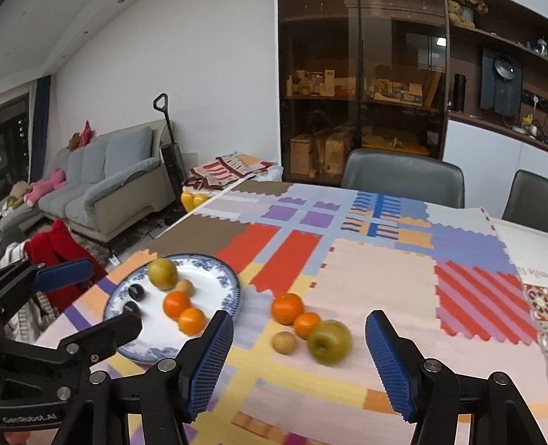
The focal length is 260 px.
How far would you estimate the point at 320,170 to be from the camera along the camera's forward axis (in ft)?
4.783

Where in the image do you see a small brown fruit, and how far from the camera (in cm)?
[185,288], 34.4 cm

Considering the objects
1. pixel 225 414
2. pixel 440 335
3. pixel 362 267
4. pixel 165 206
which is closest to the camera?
pixel 225 414

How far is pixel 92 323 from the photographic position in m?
0.304

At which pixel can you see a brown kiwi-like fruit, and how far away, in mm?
(284, 343), 255 mm

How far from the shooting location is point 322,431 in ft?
0.581

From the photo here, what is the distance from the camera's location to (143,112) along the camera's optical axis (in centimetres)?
208.3

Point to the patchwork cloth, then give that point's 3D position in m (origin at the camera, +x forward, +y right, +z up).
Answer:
(379, 275), at (0.368, 0.163, -0.082)

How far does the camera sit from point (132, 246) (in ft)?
6.169

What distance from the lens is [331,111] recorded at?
1296 millimetres

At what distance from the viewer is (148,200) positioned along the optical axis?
1991 millimetres

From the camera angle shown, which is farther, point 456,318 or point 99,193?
point 99,193

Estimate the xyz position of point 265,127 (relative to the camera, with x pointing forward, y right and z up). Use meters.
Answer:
(1.694, -0.067, 0.662)

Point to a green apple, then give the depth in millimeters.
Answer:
(330, 342), 229 millimeters

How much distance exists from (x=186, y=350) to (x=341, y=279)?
1.043 ft

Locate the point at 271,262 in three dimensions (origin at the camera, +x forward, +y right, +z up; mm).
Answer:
(419, -5, -67)

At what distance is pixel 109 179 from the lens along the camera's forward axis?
1584 mm

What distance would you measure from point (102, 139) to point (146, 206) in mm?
1271

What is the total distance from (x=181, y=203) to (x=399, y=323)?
2.110 m

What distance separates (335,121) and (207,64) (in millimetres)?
1108

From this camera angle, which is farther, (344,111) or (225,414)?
(344,111)
